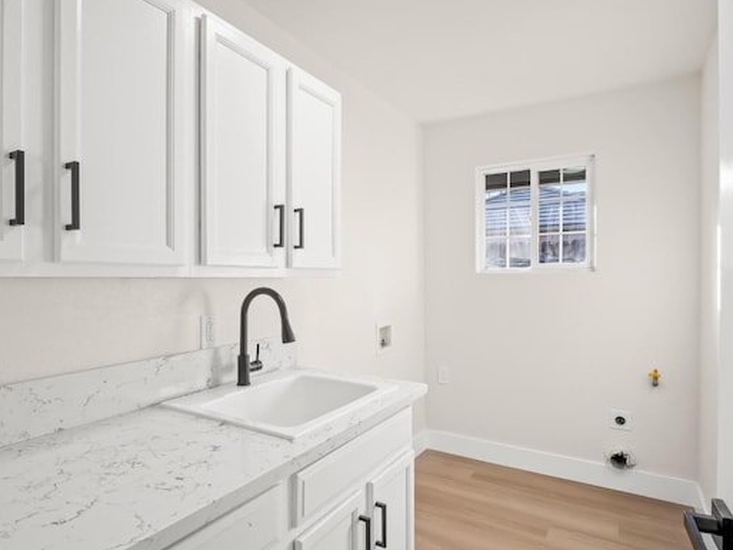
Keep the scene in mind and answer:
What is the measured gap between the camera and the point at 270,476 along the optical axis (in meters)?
1.02

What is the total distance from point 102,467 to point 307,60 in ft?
6.84

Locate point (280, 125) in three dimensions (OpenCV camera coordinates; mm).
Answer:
(-309, -536, 1616)

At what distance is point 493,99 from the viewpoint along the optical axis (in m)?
3.10

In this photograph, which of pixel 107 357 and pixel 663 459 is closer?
pixel 107 357

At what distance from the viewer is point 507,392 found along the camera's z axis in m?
3.36

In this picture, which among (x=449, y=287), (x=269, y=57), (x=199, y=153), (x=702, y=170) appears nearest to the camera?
(x=199, y=153)

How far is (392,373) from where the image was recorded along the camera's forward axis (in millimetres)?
3160

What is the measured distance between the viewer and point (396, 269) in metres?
3.23

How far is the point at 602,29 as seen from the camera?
7.33 ft

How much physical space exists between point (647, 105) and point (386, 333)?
2.16m

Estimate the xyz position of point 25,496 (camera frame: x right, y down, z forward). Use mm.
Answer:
(-666, 431, 861)

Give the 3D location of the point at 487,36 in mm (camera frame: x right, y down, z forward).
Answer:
(584, -1159, 2253)

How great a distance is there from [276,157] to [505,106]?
2.22 m

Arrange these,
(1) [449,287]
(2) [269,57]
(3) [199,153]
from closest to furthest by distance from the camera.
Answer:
(3) [199,153] → (2) [269,57] → (1) [449,287]

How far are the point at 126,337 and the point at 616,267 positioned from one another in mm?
2859

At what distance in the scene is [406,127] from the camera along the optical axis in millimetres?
3381

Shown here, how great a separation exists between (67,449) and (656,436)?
3153 millimetres

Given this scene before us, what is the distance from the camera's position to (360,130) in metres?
2.82

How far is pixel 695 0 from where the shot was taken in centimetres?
202

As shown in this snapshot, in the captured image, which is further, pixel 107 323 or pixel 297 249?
pixel 297 249

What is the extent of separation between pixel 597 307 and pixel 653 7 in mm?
1734
